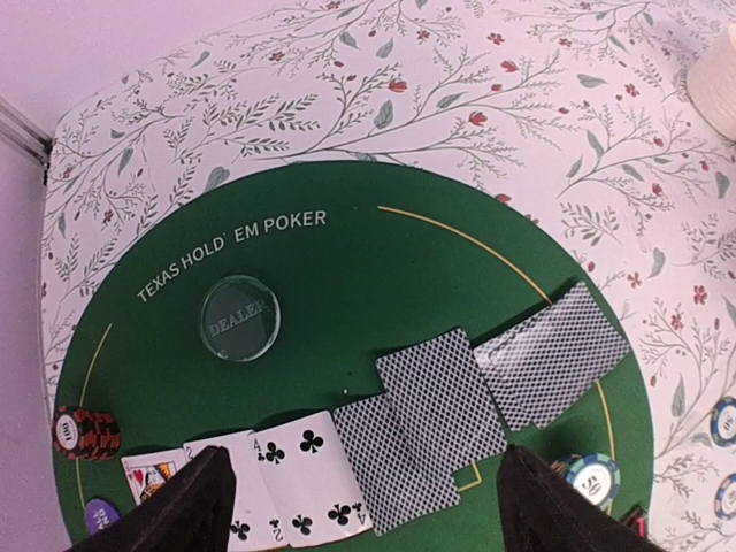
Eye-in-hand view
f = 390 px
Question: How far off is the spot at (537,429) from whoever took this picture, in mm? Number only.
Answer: 221

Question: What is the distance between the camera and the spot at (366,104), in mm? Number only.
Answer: 306

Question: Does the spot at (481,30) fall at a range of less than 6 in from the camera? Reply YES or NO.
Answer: NO

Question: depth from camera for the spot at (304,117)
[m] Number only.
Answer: 0.309

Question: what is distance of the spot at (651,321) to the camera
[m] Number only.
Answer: 0.232

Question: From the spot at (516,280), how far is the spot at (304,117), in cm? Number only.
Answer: 21.2

